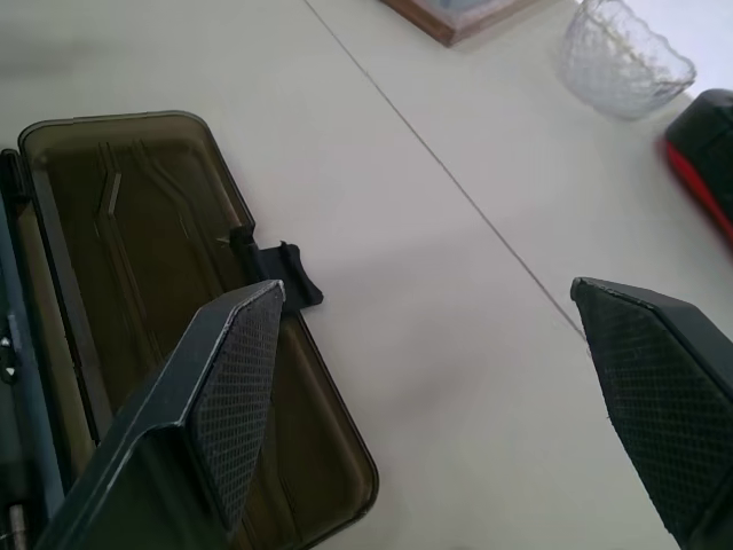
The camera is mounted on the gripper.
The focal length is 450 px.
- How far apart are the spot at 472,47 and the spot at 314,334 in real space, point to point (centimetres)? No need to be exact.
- 35 cm
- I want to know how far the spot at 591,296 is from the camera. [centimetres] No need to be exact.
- 9 cm
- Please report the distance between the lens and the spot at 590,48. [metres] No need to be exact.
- 0.42 m
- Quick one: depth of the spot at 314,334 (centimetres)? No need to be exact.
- 20 cm
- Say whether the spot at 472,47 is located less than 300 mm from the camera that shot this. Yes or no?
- No
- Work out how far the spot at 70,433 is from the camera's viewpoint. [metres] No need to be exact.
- 0.15 m
